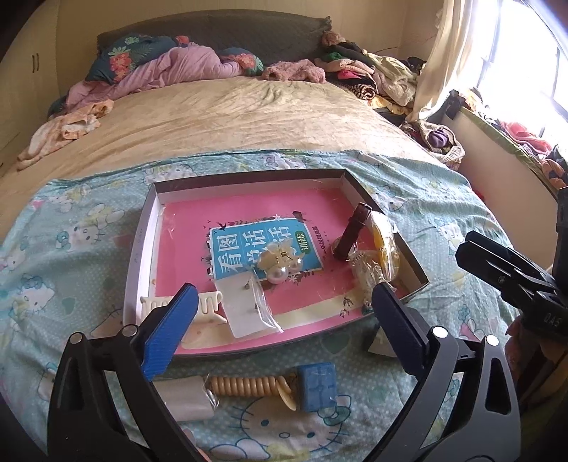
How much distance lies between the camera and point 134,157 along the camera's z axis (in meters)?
0.376

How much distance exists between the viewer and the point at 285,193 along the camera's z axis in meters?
0.334

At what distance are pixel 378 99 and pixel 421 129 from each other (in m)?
0.402

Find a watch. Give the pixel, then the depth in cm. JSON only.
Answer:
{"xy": [351, 231], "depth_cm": 21.8}

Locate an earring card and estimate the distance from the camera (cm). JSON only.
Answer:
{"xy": [248, 305], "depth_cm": 19.1}

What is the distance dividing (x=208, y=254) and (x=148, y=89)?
1.325 metres

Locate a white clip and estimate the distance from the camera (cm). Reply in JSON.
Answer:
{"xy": [209, 305], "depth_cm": 16.1}

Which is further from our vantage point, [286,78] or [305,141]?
[286,78]

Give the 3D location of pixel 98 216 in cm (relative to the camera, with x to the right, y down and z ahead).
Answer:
(-28.7, -1.6, 24.9)

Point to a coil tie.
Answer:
(245, 385)

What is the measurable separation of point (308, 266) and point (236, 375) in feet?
0.461

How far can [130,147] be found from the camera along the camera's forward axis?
0.409 meters

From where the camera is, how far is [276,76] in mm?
1108

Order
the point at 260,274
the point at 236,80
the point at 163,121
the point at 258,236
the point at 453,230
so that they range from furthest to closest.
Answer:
1. the point at 236,80
2. the point at 163,121
3. the point at 453,230
4. the point at 258,236
5. the point at 260,274

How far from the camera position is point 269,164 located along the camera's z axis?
0.391m

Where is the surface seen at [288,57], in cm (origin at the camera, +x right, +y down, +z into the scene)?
(4.2, -145.9, 148.0)

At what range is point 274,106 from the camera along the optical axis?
0.688 meters

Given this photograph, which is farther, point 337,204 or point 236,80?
point 236,80

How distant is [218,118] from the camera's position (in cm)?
54.8

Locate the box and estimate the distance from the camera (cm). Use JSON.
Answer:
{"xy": [142, 227], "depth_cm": 21.5}

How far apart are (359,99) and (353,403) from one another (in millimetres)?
1688

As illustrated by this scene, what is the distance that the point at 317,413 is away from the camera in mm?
141

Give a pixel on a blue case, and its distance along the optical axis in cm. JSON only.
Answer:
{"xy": [316, 385], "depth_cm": 14.3}
